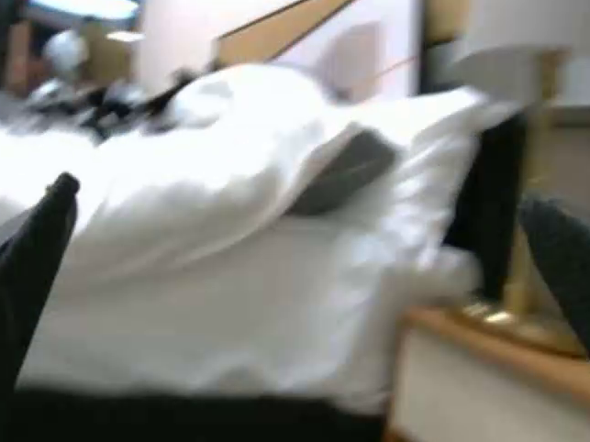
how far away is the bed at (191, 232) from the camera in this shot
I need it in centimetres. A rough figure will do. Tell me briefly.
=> It's roughly 60 cm from the lens.
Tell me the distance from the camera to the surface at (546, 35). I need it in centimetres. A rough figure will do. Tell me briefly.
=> Estimated at 66 cm.
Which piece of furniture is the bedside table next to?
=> The bedside table is next to the bed.
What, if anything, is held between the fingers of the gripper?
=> The gripper does not appear to be holding anything between its fingers.
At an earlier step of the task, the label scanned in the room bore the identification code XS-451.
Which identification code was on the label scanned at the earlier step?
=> The identification code on the scanned label was XS-451.
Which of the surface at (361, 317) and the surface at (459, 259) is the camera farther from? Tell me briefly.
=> The surface at (459, 259) sits farther back.
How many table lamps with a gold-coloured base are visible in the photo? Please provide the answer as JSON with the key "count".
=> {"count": 1}
